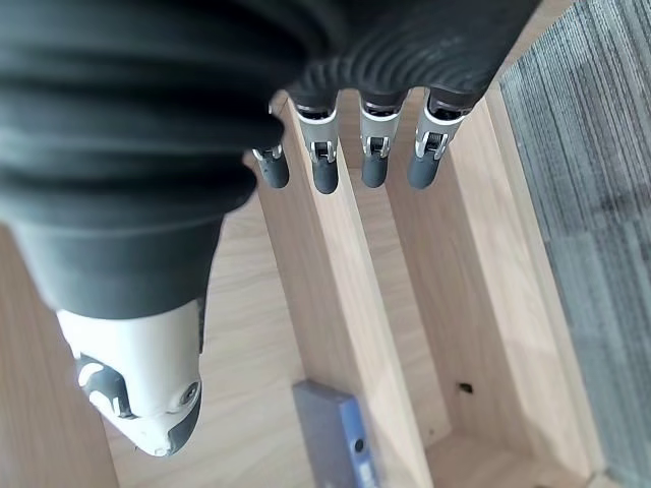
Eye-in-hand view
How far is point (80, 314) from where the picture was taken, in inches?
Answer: About 2.4 in from the camera.
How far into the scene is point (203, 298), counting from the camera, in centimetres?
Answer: Point (203, 298) sits about 8.1 cm away.
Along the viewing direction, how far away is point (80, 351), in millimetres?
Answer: Maybe 70 mm.
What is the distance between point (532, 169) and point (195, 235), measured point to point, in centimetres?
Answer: Approximately 77.4 cm.
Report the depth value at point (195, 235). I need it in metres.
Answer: The depth is 0.064 m.
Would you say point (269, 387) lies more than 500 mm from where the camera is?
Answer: yes
